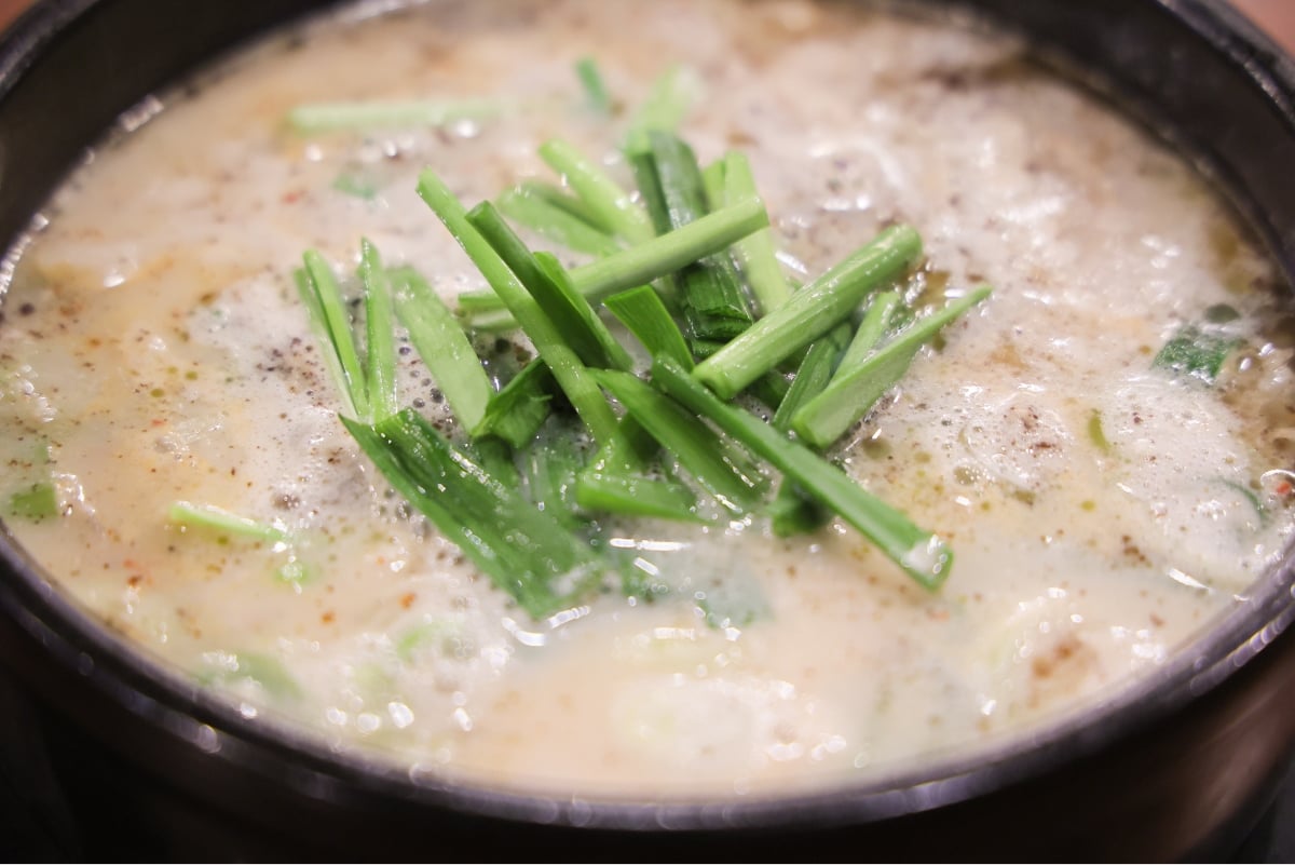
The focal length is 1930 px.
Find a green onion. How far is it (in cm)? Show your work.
Pixel: (816, 480)
Edge pixels: (653, 365), (948, 572)
Size in pixels = √((948 - 653)² + (572 - 365)²) = 360 px
Real size ≈ 4.1 cm
Distance from the camera = focal length × real size / size in pixels = 1930 × 4.1 / 360 = 22.0 cm
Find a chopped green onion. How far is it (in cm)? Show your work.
Pixel: (646, 258)
Edge pixels: (473, 325), (768, 214)
Size in pixels = √((768 - 473)² + (325 - 214)²) = 315 px
Real size ≈ 4.0 cm
Distance from the camera = focal length × real size / size in pixels = 1930 × 4.0 / 315 = 24.5 cm
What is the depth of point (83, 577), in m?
0.224
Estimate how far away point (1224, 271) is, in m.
0.266
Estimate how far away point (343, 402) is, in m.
0.241
